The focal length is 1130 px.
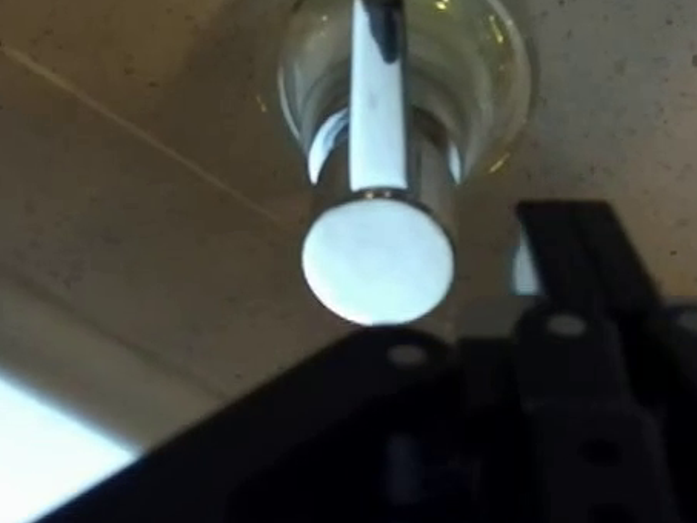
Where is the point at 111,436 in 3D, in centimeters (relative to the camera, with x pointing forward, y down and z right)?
(26.5, 4.0, -5.5)

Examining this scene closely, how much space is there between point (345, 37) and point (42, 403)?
4.21 inches

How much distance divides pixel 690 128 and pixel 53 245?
21.9 cm

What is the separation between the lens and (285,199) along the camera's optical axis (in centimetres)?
42.0

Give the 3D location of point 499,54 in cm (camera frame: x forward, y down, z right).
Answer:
(25.7, -4.8, 3.5)

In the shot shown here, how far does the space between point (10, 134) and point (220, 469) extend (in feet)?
0.926

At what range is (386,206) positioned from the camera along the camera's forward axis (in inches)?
7.68

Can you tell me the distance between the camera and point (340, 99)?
23.7 cm

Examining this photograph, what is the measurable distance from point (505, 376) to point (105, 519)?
0.046 meters

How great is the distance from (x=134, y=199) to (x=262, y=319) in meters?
0.059

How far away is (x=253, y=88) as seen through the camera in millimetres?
397

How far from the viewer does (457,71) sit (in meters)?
0.243

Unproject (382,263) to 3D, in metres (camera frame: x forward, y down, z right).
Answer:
(0.201, 0.000, 0.006)

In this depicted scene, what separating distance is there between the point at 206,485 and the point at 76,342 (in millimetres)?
208

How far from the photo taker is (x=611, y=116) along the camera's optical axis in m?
0.393

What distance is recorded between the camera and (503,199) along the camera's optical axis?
0.413 m

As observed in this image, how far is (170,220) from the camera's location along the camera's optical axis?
1.253 feet

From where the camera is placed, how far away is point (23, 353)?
0.270 m
